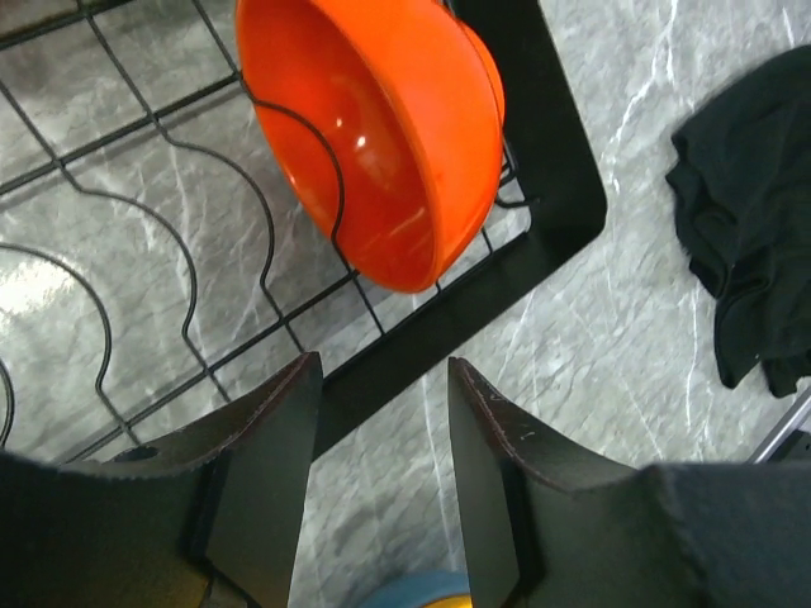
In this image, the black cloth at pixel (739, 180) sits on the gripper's right.
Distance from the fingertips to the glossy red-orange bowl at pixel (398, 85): 8 centimetres.
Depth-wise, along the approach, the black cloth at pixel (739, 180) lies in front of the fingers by 20 centimetres.
